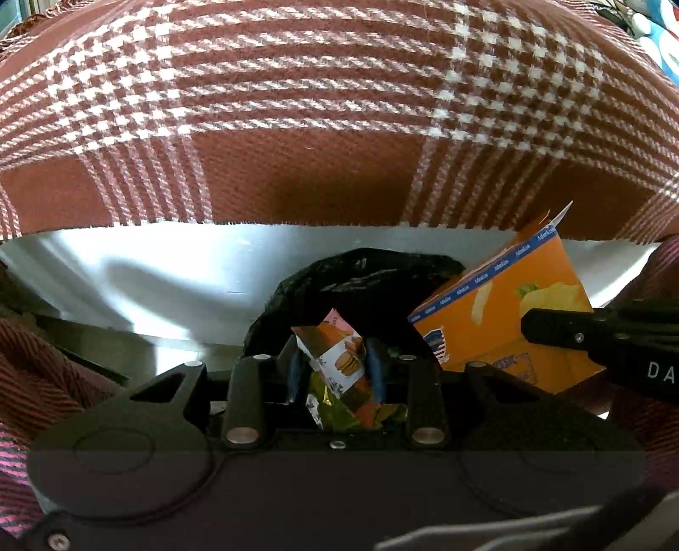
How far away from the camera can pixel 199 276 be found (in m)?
0.40

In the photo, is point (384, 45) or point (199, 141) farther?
point (199, 141)

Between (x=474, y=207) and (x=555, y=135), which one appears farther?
(x=474, y=207)

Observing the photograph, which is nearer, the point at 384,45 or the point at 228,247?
the point at 384,45

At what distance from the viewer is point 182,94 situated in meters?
0.12

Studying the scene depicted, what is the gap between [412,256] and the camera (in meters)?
0.32

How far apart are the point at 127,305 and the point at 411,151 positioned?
23.02 inches

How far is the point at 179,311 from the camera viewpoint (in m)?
0.52

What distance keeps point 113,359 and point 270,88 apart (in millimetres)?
803

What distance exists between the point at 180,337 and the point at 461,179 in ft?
2.21

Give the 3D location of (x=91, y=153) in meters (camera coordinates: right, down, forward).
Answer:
(-0.153, -0.071, 0.144)

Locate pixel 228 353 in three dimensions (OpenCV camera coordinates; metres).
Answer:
(-0.244, 0.192, 0.660)

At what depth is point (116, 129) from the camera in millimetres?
134

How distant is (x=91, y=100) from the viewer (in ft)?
0.38

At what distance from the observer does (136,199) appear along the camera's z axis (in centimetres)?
18.3

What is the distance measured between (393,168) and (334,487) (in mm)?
159

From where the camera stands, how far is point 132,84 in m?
0.12

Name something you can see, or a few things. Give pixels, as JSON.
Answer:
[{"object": "orange box", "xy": [501, 313]}]
